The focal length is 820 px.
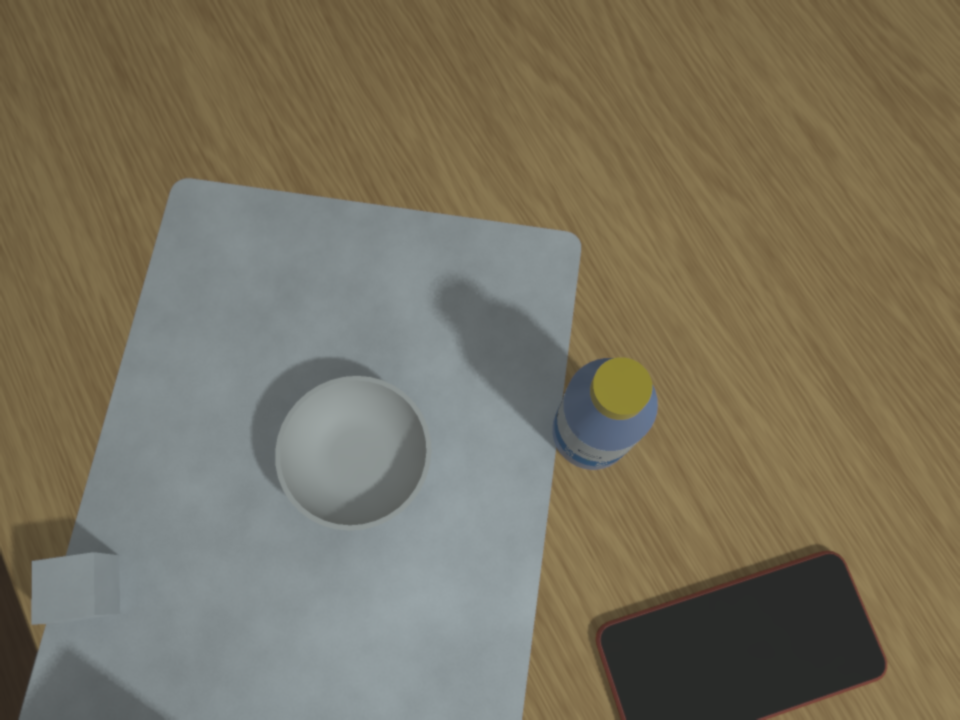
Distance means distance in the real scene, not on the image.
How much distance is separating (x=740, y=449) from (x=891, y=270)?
168 mm

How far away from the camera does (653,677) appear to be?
0.474 meters

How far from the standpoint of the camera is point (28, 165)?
0.574 metres

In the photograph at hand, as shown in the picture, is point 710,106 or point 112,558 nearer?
point 112,558

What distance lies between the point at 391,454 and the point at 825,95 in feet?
1.332

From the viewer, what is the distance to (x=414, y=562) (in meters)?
0.499

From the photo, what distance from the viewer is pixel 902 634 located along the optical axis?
0.490 metres

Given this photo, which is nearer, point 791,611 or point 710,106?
point 791,611

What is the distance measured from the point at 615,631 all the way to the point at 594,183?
0.299 meters

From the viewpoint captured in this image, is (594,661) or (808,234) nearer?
(594,661)

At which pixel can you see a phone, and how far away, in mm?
(745,646), 479 mm

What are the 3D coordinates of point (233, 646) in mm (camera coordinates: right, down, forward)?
(-146, 170, 485)

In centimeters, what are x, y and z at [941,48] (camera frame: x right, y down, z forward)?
(34.3, -23.2, 60.7)

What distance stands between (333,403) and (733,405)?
257 millimetres

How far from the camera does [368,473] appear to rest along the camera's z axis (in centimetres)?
51.0

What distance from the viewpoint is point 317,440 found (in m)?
0.514

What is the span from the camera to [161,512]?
0.506 metres

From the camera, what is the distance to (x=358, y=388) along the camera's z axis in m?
0.509

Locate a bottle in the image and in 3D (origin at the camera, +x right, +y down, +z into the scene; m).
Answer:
[604, 412], at (0.064, 0.027, 0.417)
